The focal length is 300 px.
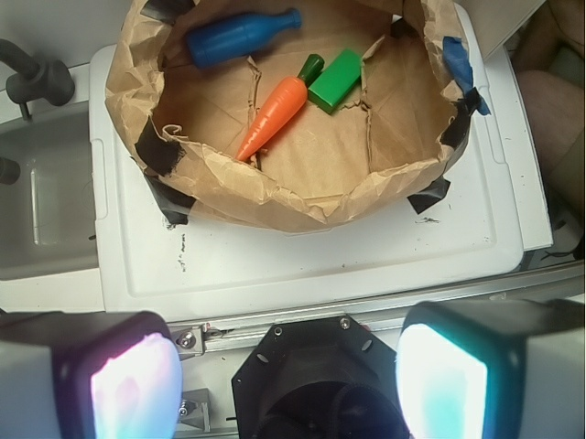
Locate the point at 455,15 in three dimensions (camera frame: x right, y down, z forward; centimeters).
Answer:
(12.1, -14.2, 19.0)

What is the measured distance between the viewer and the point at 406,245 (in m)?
0.282

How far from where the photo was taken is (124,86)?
0.194m

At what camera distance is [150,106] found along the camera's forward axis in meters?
0.191

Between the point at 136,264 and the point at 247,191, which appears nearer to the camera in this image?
the point at 247,191

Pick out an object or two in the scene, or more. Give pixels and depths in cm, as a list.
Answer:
- paper walls (275, 196): 16.6 cm
- carrot (271, 116): 26.7 cm

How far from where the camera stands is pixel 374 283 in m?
0.279

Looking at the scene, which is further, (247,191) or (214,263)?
(214,263)

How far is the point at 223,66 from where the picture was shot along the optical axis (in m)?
0.299

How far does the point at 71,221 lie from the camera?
1.001 feet

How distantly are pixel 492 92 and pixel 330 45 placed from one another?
0.573 feet

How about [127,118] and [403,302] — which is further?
[403,302]

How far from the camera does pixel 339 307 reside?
0.278m

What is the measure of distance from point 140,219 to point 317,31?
0.849 feet

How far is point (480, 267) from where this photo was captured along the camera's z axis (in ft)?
0.908

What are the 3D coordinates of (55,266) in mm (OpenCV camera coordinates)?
(-230, 44, 298)

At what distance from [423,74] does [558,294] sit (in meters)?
0.255

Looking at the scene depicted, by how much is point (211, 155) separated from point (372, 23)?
24.3 cm
